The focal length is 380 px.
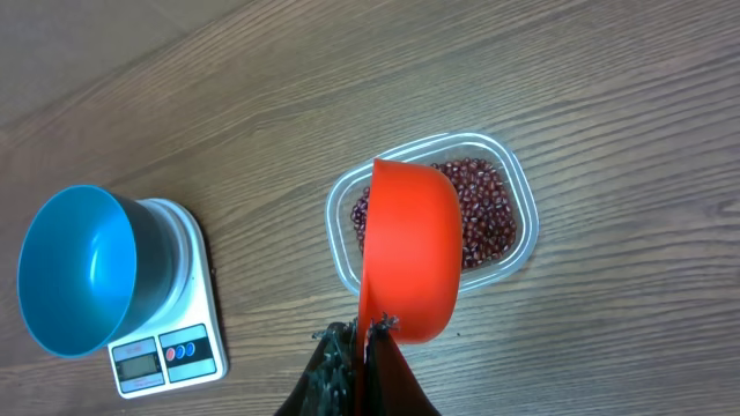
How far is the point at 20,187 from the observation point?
1.871ft

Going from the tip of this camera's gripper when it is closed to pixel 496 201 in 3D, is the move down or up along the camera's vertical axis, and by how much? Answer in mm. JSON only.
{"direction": "up", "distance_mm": 38}

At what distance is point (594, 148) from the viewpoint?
32.3 centimetres

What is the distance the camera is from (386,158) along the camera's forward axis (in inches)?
11.88

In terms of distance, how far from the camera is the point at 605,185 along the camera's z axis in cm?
31.6

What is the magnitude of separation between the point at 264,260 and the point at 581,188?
0.32 metres

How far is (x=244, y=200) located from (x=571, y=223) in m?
0.34

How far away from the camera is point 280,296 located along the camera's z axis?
1.319 feet

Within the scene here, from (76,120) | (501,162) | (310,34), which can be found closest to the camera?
(501,162)

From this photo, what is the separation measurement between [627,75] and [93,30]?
59.0 centimetres

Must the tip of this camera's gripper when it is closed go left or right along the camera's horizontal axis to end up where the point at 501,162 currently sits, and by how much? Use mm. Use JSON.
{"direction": "right", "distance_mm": 101}

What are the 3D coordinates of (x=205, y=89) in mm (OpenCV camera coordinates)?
(-205, -148, 474)

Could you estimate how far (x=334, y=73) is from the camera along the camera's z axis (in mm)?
415

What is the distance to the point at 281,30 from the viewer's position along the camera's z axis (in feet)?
1.46

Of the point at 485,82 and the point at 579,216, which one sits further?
the point at 485,82

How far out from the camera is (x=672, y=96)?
309 mm

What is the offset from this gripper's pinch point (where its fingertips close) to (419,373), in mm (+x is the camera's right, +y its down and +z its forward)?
(48, 120, 251)

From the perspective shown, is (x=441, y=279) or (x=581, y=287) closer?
(x=441, y=279)

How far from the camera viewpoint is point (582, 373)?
30.4 centimetres

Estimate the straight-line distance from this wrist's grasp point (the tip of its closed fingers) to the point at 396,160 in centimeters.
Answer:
22.2

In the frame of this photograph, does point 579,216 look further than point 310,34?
No

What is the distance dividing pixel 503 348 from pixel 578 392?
0.211ft

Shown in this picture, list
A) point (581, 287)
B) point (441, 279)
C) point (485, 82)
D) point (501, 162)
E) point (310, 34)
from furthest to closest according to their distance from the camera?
point (310, 34) > point (485, 82) > point (581, 287) > point (501, 162) > point (441, 279)

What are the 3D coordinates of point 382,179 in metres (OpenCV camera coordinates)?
(0.004, -0.008, 0.112)

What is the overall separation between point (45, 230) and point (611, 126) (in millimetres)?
569

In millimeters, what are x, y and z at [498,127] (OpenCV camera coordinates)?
(123, -73, 351)
